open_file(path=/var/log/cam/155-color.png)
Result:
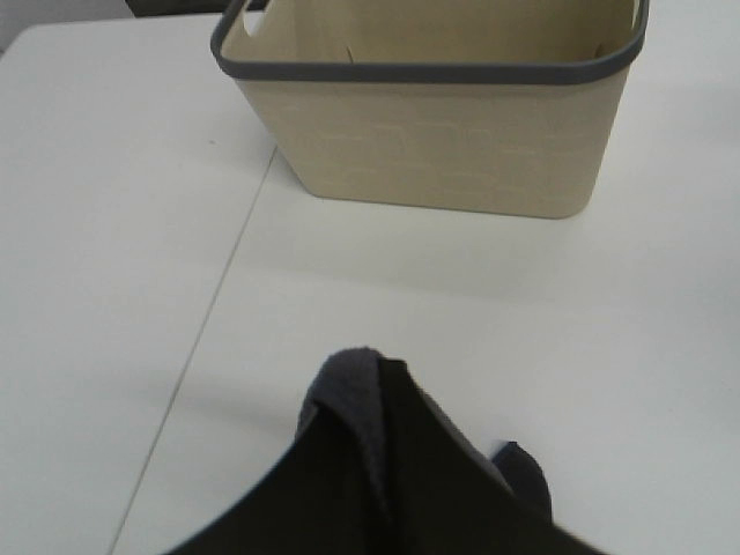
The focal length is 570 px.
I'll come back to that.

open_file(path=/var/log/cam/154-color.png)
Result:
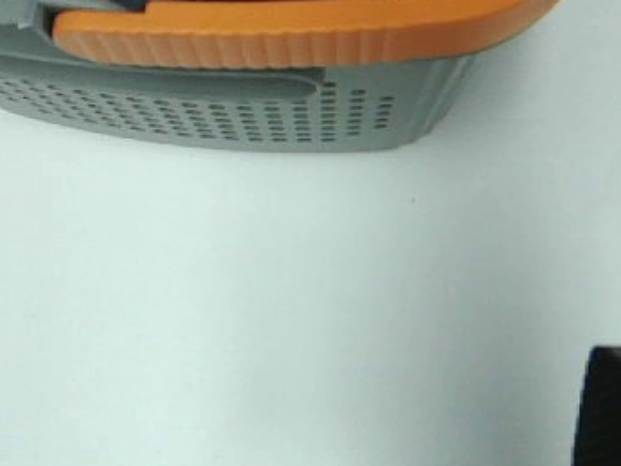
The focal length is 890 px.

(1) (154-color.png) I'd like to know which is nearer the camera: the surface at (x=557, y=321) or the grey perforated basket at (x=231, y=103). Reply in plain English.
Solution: From the camera's viewpoint, the closer of the surface at (x=557, y=321) and the grey perforated basket at (x=231, y=103) is the grey perforated basket at (x=231, y=103).
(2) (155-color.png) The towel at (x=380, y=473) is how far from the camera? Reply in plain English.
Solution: Along the camera's viewing axis, the towel at (x=380, y=473) is 98 mm out.
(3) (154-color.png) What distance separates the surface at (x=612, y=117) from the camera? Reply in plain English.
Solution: The range from the camera to the surface at (x=612, y=117) is 412 mm.
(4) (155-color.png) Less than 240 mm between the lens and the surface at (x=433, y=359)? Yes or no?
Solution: No
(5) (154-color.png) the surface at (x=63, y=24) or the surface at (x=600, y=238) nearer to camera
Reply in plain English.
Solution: In the depth comparison of the surface at (x=63, y=24) and the surface at (x=600, y=238), the closer one is the surface at (x=63, y=24).
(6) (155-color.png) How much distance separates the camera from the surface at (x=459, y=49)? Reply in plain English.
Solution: The surface at (x=459, y=49) is at a depth of 672 mm.
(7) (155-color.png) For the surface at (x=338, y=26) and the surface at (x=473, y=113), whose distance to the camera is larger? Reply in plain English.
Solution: Depth comparison of the surface at (x=338, y=26) and the surface at (x=473, y=113): the farther is the surface at (x=338, y=26).
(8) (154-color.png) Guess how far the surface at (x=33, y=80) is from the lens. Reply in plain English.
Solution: Looking through the camera, the surface at (x=33, y=80) is about 301 mm away.
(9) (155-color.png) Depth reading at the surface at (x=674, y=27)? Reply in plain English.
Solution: The surface at (x=674, y=27) sits 670 mm from the camera.
